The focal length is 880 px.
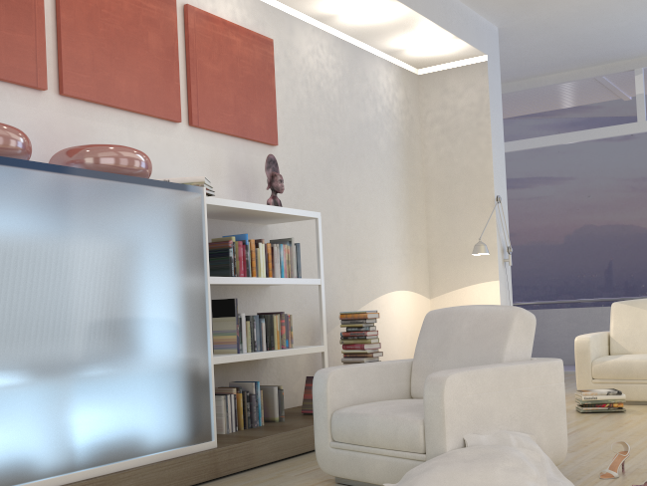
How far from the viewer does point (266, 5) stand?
6671mm

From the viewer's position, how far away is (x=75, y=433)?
3778 mm

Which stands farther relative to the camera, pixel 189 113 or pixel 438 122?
pixel 438 122

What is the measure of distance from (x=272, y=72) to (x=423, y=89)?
108 inches

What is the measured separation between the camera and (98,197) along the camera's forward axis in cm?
403

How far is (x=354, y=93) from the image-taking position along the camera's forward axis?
778 cm

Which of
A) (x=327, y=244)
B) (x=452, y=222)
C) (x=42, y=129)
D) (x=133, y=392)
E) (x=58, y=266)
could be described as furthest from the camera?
(x=452, y=222)

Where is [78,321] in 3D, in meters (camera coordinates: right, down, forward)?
(-1.09, 0.35, 3.85)

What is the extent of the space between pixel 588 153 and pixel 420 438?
496 inches

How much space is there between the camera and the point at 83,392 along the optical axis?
3842 millimetres

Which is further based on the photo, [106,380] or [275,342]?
[275,342]

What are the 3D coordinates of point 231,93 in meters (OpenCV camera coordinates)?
(-0.64, -1.03, 6.12)

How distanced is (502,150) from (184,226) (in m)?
4.97

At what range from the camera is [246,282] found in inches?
211

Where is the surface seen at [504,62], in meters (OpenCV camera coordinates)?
(2.02, -2.02, 10.22)

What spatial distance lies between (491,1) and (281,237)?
10.6 ft

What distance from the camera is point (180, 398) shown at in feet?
14.5

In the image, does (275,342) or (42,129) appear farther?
(275,342)

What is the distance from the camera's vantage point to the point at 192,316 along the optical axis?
4.55 meters

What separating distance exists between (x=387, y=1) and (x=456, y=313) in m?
3.24

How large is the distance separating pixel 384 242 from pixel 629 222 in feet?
29.2

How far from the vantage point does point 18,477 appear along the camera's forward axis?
3.49 meters

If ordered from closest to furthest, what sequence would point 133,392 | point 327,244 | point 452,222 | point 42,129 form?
1. point 133,392
2. point 42,129
3. point 327,244
4. point 452,222
